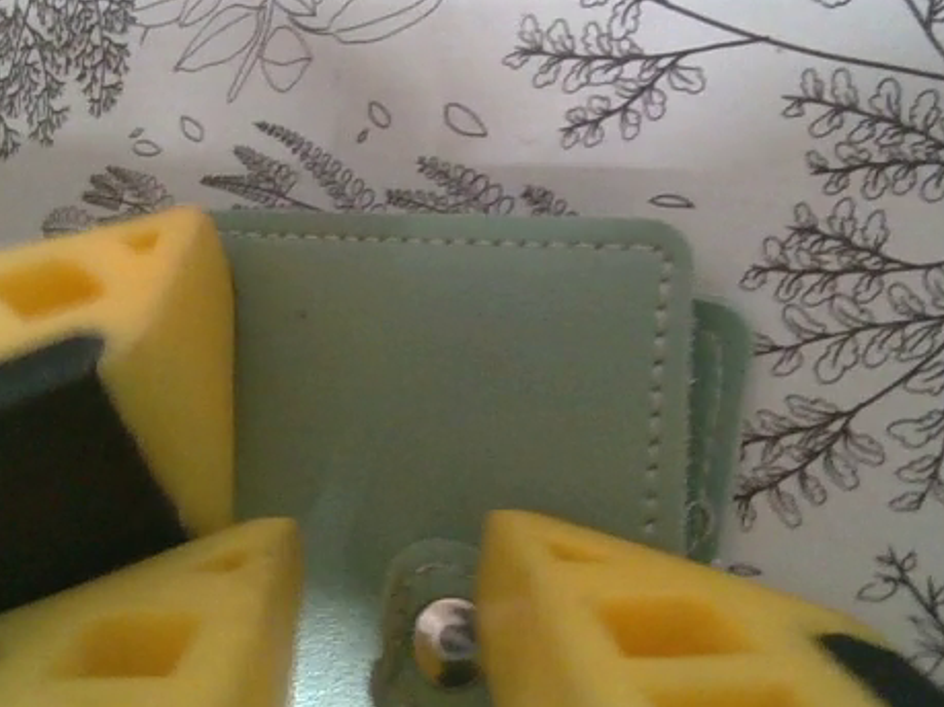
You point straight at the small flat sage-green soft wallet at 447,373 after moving 6 mm right and 18 mm up.
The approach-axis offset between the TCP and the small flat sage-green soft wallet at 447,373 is 10 mm.
